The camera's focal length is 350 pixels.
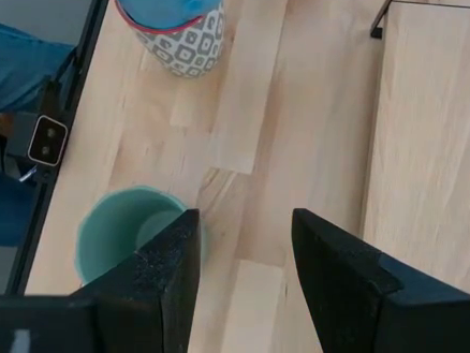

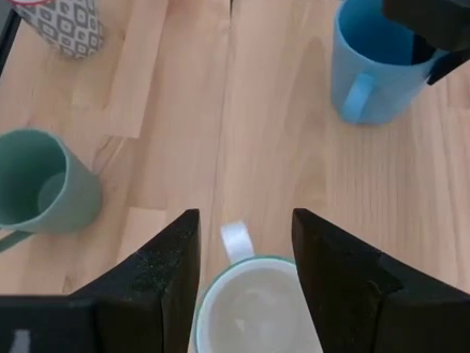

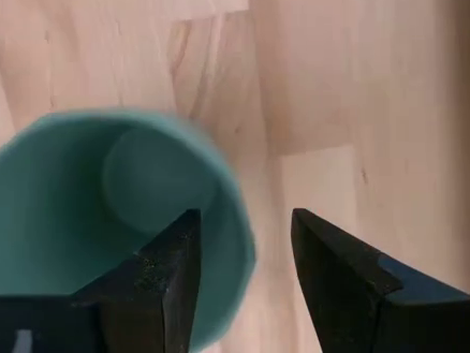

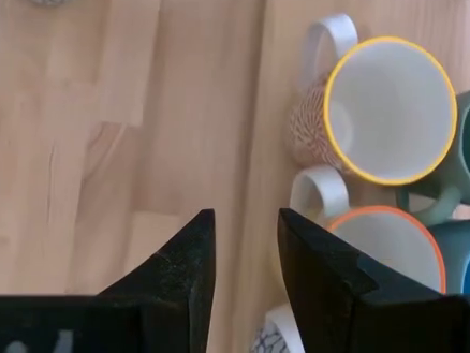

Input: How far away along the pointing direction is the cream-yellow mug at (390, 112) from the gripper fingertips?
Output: 119 millimeters
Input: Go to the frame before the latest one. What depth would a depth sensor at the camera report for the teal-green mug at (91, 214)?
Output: 176 millimeters
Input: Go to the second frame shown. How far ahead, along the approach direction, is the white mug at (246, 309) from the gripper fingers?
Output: 67 millimeters
